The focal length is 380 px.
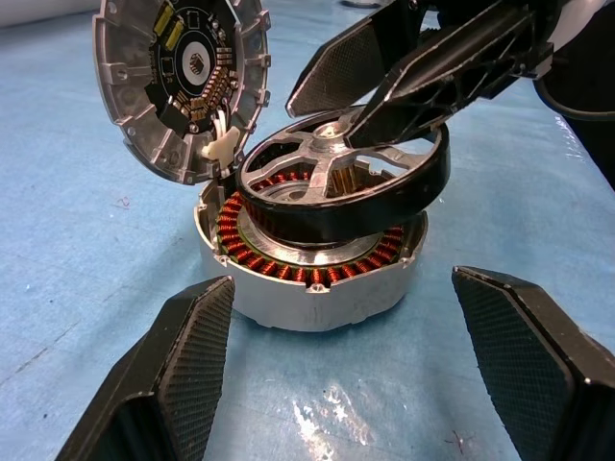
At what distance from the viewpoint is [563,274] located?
18.1 centimetres

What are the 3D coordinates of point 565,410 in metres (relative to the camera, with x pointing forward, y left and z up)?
(0.063, -0.043, -0.029)

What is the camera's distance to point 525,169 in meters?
0.260

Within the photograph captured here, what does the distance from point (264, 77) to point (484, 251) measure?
0.455 ft

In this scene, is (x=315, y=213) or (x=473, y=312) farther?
(x=315, y=213)

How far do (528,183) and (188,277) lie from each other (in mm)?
218

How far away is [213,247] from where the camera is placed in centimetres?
13.4

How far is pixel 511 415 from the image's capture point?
7.7 cm

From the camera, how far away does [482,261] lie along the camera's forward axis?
18.4 cm

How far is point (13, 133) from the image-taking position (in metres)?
0.253

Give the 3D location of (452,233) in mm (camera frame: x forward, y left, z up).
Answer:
(198, -75, 2)

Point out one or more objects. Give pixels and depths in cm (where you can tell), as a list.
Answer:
- lid (183, 82): 14.0 cm
- spoked rotor (336, 193)
- motor housing (312, 288): 12.2 cm

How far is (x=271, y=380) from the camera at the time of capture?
0.427 feet

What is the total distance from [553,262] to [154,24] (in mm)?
201

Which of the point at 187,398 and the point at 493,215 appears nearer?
the point at 187,398

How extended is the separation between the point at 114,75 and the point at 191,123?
1.70 inches

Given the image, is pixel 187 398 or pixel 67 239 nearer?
pixel 187 398

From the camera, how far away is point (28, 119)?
0.270 meters
